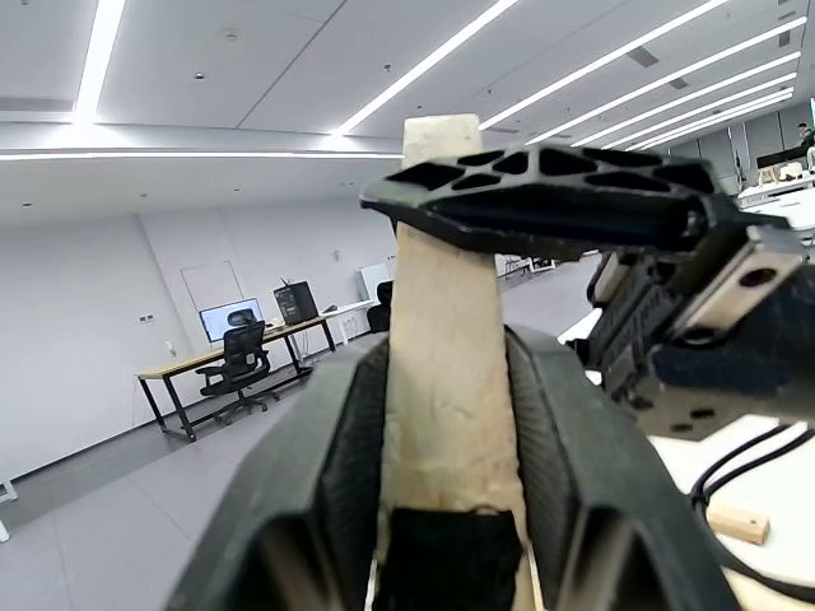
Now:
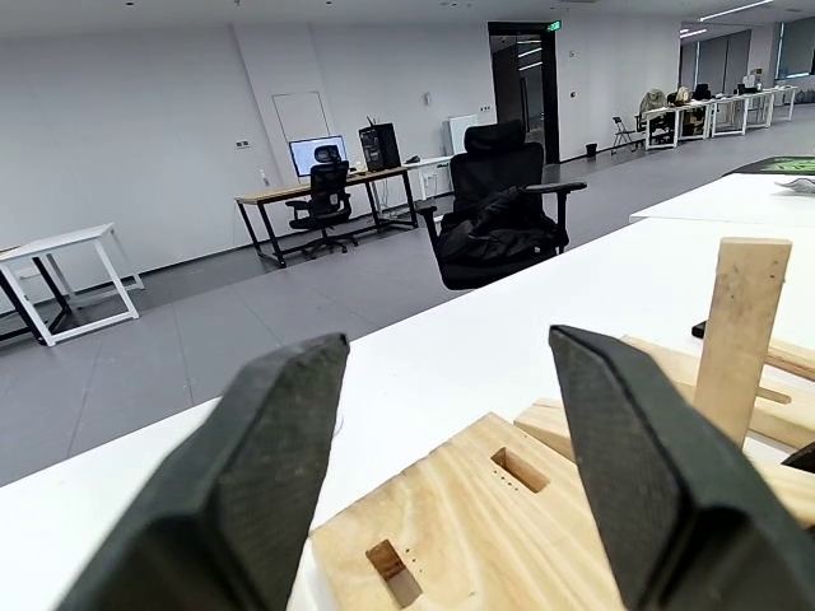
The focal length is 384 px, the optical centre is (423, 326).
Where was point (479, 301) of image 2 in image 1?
hidden
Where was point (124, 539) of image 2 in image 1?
on the gripper
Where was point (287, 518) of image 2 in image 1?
on the gripper
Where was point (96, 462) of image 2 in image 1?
out of view
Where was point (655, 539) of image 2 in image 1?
on the gripper
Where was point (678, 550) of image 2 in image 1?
on the gripper
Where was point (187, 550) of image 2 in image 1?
on the gripper
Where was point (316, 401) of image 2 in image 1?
on the gripper
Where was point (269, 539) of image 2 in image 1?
on the gripper
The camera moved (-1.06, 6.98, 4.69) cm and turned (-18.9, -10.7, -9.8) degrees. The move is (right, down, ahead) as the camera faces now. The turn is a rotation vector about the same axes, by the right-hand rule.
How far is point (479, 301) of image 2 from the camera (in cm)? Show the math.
Match in image 1: hidden, so can't triangulate
Depth by eye ≈ 56.9 cm
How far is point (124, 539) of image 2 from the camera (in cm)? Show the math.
Match in image 1: it moves with the camera, so can't triangulate
Depth by eye ≈ 4.5 cm
